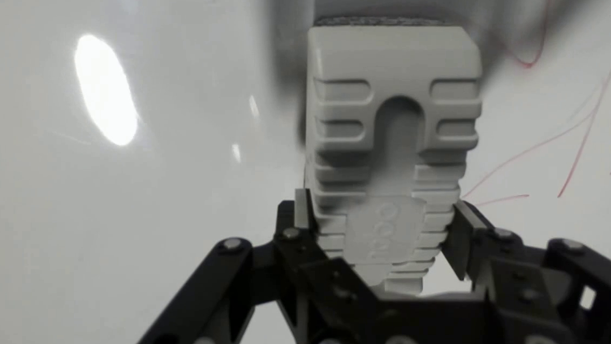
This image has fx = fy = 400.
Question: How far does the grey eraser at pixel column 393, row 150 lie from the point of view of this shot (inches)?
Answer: 5.6in

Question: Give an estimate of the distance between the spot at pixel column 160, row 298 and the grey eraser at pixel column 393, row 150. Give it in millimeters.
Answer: 194mm

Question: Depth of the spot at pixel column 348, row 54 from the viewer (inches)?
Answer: 5.0in

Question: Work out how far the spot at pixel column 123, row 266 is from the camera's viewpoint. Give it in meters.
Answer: 0.242m

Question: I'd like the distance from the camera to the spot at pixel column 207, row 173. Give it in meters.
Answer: 0.206m

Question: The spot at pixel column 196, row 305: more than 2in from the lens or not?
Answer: yes

